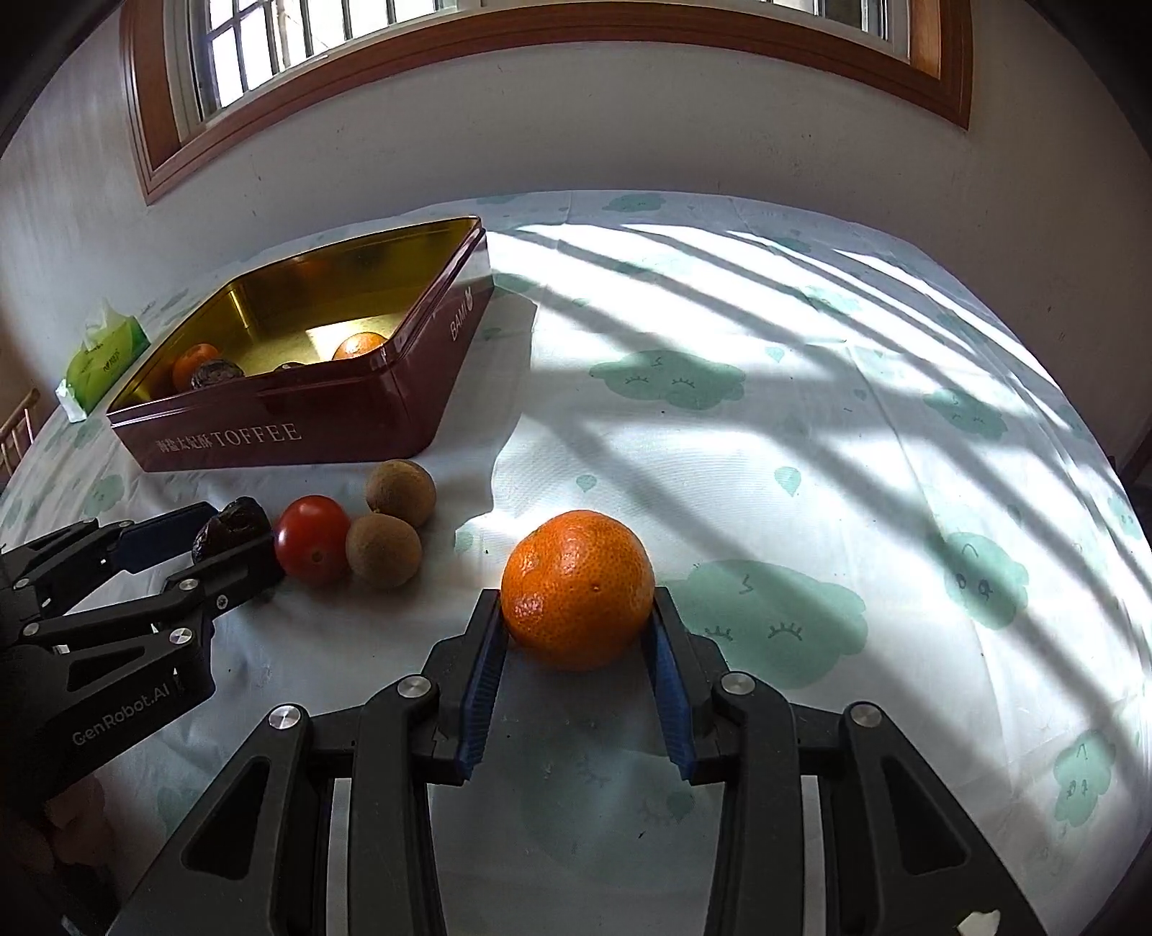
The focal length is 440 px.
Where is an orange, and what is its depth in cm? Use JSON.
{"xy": [577, 586], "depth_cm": 9.7}
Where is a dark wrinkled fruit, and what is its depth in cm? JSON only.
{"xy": [242, 521], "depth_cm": 12.8}
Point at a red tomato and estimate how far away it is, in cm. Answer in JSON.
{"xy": [314, 524], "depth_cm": 12.6}
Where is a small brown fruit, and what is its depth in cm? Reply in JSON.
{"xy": [381, 547], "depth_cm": 12.8}
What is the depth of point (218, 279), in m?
0.446
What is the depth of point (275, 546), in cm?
12.8
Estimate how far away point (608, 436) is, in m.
0.176
